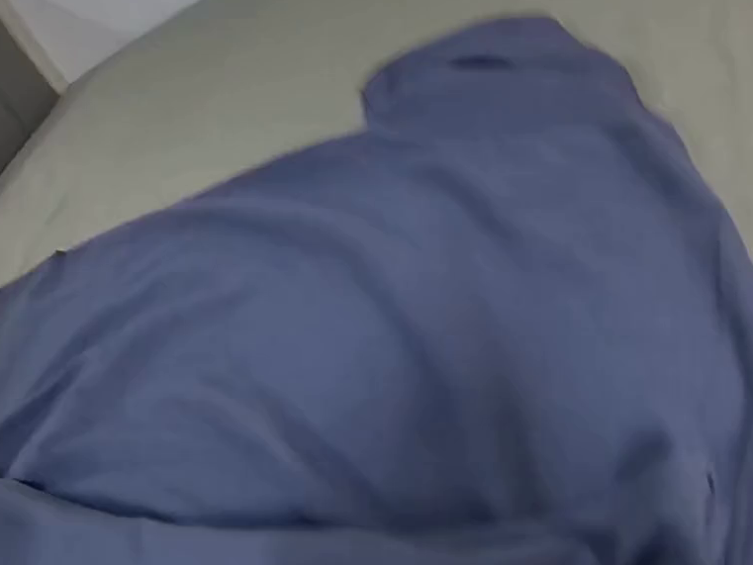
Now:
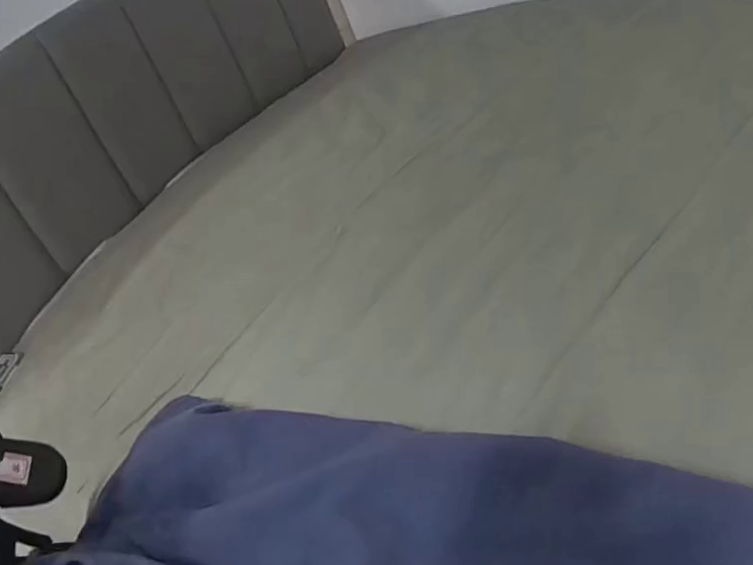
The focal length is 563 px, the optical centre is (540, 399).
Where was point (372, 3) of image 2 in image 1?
[73, 48]
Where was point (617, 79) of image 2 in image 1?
[213, 73]
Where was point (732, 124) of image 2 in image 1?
[272, 86]
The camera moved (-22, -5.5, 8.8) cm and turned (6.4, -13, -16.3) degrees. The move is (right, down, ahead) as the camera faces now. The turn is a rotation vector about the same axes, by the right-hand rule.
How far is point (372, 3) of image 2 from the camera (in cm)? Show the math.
Same point in image 1: (73, 48)
Lens distortion: too large to triangulate
Depth: about 99.3 cm
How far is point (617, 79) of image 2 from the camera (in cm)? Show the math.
Same point in image 1: (213, 73)
Lens distortion: too large to triangulate
Depth: about 52.2 cm
